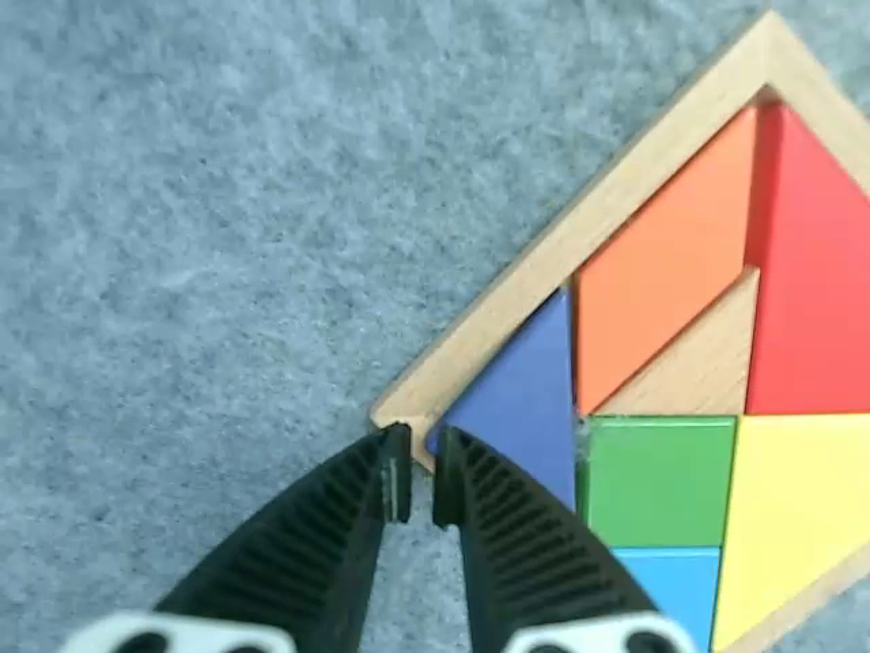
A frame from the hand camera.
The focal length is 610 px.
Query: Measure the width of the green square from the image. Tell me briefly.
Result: Side to side, the width of the green square is about 1.4 in.
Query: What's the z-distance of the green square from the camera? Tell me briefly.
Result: The green square sits 5.7 in from the camera.
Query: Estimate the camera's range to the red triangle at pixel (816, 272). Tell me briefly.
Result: The distance between the lens and the red triangle at pixel (816, 272) is 5.2 in.
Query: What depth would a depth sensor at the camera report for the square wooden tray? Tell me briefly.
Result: Along the camera's viewing axis, the square wooden tray is 5.4 in out.
